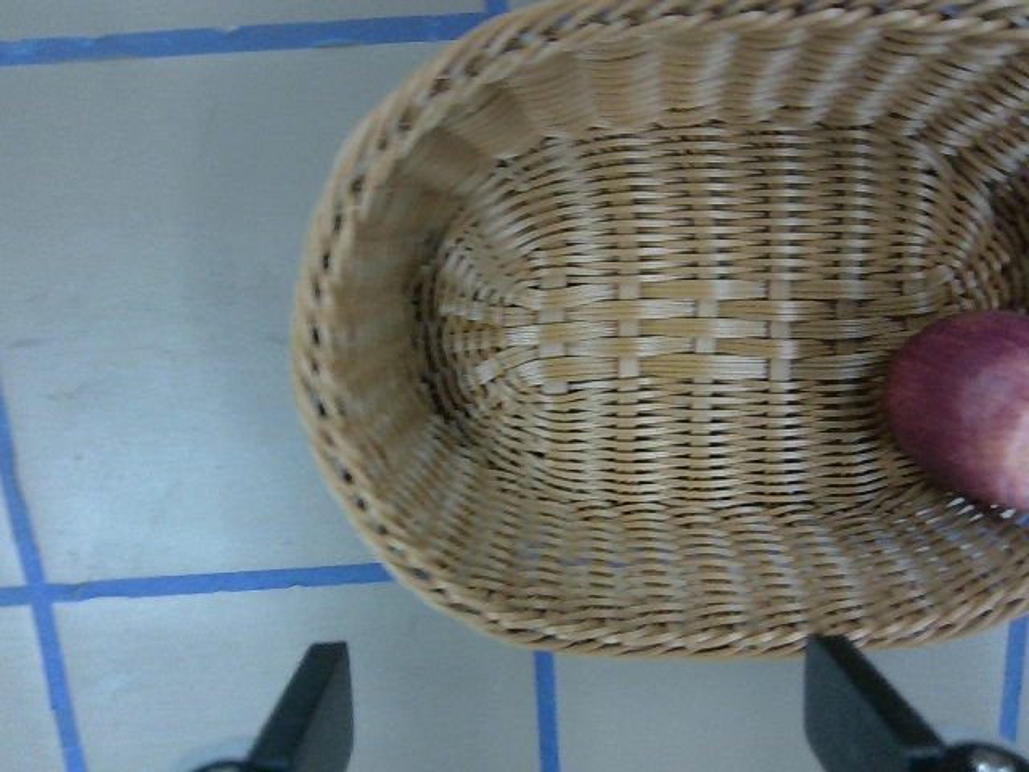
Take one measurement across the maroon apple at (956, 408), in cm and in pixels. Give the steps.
Physical span ≈ 7.0 cm
Opposite edges: (956, 316), (956, 489)
Span in pixels = 489 - 316 = 173 px
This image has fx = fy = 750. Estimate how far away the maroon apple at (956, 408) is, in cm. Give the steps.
Distance = focal length * physical span / span in pixels = 750 * 7.0 / 173 = 30.3 cm
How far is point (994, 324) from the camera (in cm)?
29.0
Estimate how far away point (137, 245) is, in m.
0.319
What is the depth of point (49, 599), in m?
0.353
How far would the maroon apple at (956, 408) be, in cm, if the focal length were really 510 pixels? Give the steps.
Distance = focal length * physical span / span in pixels = 510 * 7.0 / 173 = 20.6 cm
